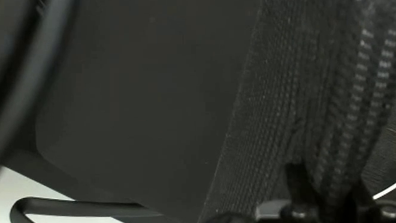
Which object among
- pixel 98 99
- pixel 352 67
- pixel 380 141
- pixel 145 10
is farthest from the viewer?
pixel 380 141

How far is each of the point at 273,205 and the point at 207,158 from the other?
1.866ft

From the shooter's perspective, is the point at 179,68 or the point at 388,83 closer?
the point at 388,83

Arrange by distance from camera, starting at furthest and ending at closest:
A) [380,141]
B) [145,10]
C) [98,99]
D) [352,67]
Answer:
[380,141]
[98,99]
[145,10]
[352,67]

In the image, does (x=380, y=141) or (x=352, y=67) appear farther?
(x=380, y=141)

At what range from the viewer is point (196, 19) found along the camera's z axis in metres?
0.646

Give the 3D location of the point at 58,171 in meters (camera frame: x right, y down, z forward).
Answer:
(-0.415, 0.182, 1.345)

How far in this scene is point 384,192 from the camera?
1.108 m

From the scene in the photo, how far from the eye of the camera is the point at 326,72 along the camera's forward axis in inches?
5.52

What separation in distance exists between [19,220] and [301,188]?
66.5 centimetres

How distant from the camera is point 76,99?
2.512 feet

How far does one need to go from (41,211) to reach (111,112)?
0.657 feet

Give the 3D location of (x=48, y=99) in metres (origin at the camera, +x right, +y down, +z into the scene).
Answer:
(-0.254, -0.018, 0.786)

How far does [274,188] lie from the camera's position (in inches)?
7.50

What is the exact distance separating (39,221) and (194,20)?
44.4cm

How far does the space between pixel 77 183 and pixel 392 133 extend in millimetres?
903

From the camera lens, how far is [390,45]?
11.8 centimetres

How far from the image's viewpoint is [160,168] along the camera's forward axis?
0.748m

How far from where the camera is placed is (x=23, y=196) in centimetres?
120.3

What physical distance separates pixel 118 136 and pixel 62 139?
11.4cm

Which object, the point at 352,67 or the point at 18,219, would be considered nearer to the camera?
the point at 352,67

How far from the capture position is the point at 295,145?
173 millimetres

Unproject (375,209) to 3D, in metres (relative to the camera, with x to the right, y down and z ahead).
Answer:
(0.052, 0.029, 0.124)
